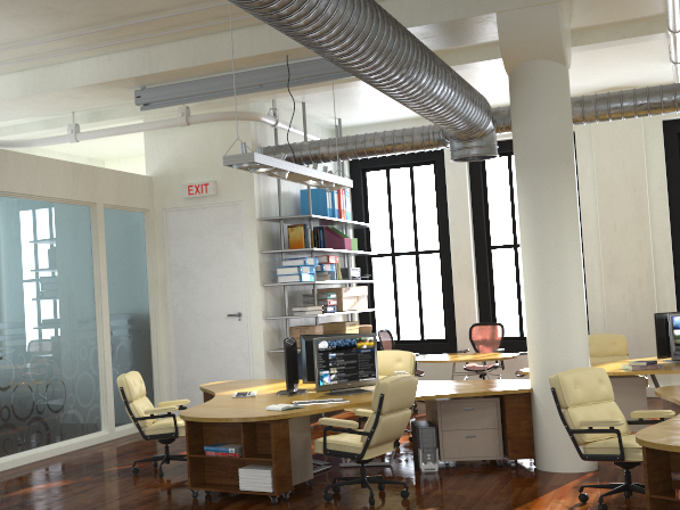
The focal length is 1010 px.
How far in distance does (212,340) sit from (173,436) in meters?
4.17

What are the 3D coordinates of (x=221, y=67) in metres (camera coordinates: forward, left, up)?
(10.61, 1.24, 1.97)

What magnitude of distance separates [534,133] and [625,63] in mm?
4799

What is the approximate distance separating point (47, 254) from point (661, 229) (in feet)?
29.5

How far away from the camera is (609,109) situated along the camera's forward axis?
1199cm

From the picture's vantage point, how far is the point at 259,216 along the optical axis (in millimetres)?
13759

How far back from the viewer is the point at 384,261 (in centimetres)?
2273

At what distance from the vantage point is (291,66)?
34.8 feet

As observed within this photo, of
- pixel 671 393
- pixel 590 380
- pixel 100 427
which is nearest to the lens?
pixel 590 380

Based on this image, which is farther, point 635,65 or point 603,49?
point 635,65

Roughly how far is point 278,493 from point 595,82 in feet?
29.4

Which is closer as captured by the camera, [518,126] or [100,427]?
[518,126]

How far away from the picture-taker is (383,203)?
74.8 feet

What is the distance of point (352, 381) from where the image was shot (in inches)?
391

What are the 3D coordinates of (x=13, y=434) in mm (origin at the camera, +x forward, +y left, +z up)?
(10640, 3552, -1980)

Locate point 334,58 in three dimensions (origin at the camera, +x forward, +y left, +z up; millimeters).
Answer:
(7160, 52, 1362)

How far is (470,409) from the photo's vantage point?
32.6 ft

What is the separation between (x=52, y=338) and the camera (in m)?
11.5

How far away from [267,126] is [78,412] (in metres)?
4.89

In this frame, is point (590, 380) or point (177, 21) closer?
point (590, 380)

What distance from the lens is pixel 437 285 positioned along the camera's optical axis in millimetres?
22838

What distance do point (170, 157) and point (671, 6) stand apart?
272 inches

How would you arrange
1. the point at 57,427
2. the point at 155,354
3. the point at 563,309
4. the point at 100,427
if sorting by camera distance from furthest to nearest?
1. the point at 155,354
2. the point at 100,427
3. the point at 57,427
4. the point at 563,309
